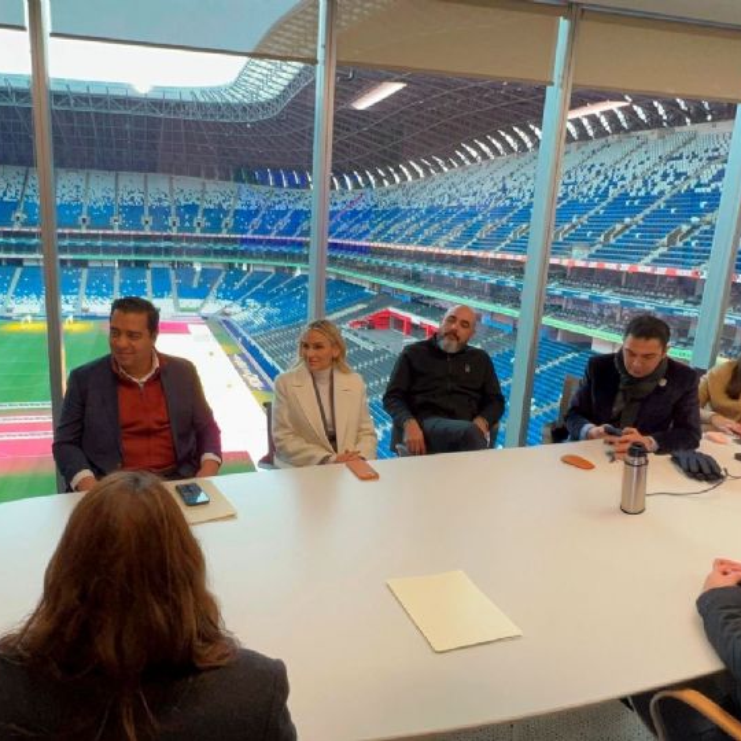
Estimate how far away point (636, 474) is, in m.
1.83
